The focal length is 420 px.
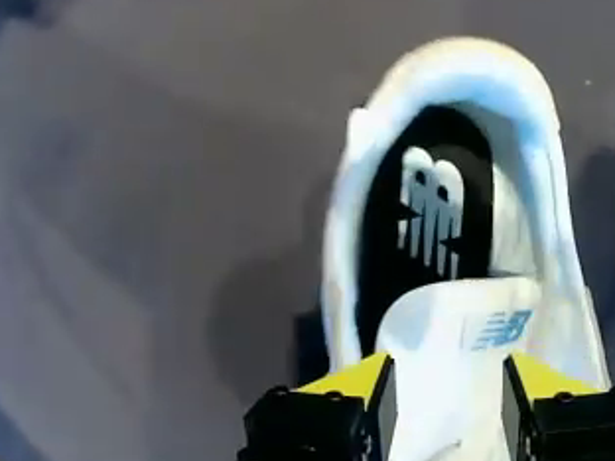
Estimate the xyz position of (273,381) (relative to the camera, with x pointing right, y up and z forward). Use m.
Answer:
(-0.025, -0.086, 0.233)

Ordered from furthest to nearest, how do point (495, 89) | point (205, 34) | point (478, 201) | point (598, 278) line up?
1. point (205, 34)
2. point (598, 278)
3. point (478, 201)
4. point (495, 89)

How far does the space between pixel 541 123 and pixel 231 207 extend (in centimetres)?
17.0

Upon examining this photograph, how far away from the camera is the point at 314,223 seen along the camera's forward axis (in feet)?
0.74

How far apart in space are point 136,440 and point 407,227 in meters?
0.24

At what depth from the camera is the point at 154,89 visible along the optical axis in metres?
0.24

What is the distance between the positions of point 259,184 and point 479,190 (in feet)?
0.39

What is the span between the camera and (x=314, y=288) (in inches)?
8.89

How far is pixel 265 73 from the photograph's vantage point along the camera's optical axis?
228 millimetres

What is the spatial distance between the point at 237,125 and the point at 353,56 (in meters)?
0.08

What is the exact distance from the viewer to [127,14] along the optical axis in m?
0.25

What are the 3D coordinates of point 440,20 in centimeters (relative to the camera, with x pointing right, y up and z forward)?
(7.0, 12.1, 20.8)

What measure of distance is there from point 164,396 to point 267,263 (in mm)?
119

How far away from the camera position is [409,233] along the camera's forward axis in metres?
0.18

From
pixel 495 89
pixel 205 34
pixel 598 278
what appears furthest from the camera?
pixel 205 34

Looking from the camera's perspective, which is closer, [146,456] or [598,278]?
[598,278]

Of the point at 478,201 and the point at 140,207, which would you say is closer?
the point at 478,201

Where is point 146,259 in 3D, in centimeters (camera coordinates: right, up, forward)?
(-10.2, -1.8, 24.5)

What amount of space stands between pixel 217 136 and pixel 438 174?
0.424ft

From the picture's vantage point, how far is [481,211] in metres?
0.17

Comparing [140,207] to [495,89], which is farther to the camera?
[140,207]

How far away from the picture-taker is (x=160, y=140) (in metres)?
0.24

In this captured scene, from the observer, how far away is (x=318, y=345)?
0.744 feet
